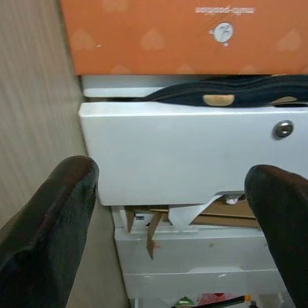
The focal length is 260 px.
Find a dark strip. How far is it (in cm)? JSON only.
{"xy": [252, 90], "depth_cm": 25.7}
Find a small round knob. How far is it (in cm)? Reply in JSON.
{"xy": [284, 128], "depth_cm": 28.0}
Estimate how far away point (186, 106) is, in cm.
27.4
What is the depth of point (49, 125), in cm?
20.4
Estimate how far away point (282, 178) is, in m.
0.083
